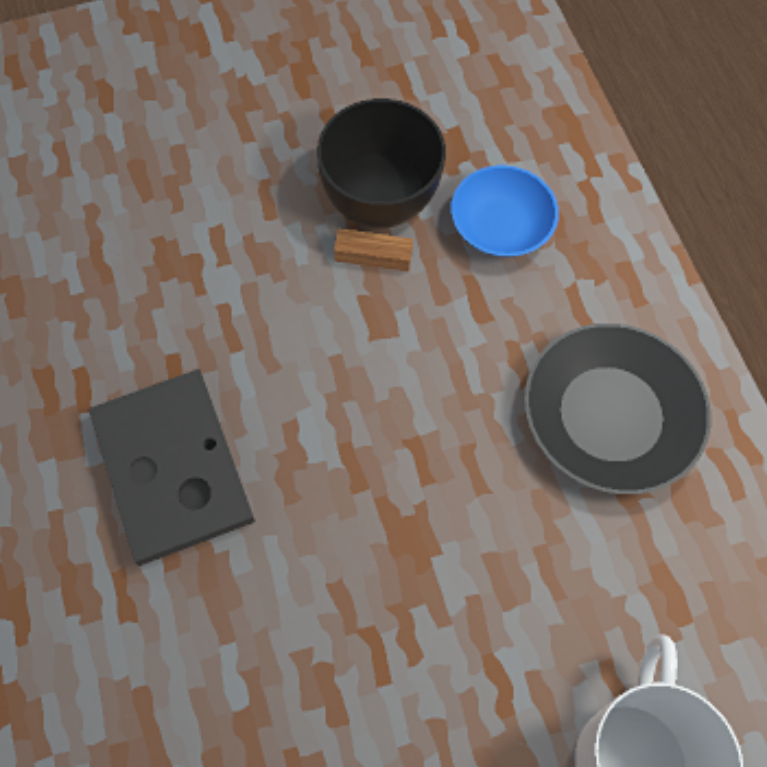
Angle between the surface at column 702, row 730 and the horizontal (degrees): 86 degrees
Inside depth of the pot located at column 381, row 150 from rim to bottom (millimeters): 60 millimetres
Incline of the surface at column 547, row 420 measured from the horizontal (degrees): 33 degrees
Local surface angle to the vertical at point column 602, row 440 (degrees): 90 degrees
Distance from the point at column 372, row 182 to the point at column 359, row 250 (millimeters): 85 millimetres
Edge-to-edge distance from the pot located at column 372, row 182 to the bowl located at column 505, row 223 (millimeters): 16 millimetres
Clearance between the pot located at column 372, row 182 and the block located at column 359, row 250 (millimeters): 7 millimetres
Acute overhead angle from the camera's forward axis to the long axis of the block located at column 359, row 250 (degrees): 86 degrees
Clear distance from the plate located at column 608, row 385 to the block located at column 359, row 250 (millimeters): 137 millimetres
